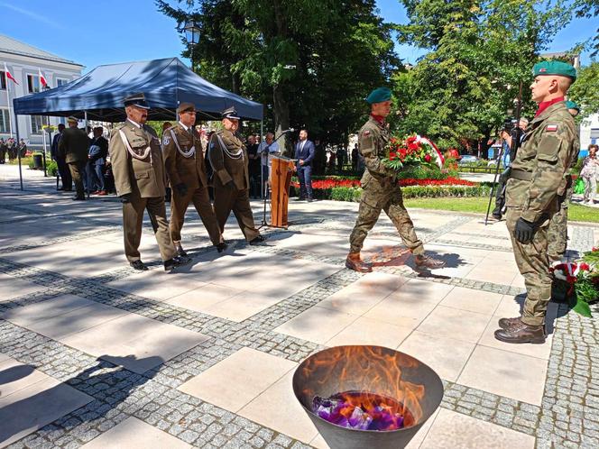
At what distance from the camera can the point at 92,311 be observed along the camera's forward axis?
14.3 ft

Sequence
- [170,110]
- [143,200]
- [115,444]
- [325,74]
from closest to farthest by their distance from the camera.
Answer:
[115,444], [143,200], [170,110], [325,74]

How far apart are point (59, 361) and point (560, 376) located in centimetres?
372

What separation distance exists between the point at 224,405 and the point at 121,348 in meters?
1.23

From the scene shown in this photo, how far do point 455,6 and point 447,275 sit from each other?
98.9ft

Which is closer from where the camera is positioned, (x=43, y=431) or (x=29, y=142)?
(x=43, y=431)

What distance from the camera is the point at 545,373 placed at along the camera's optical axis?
3246 millimetres

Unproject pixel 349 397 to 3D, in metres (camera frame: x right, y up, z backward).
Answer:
(0.23, -0.80, -2.05)

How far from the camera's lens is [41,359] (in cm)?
338

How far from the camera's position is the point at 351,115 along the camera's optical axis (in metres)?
21.9

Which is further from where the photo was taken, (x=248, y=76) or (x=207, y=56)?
(x=207, y=56)

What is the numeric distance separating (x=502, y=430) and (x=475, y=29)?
29.8 m

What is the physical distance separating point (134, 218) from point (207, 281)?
1.30 m

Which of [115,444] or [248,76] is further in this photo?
[248,76]

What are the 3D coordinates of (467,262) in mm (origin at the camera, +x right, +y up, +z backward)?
(2412, -550, -6352)

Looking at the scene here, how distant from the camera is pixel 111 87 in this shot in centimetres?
1195

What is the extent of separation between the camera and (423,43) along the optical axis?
106 feet

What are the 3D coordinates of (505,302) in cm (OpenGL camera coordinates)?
(220, -83, -472)

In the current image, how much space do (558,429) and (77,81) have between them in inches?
582

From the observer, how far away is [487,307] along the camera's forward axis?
15.0ft

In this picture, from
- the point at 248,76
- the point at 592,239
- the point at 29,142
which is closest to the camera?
the point at 592,239

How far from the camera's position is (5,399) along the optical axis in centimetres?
284

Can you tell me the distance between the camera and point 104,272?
18.6 feet
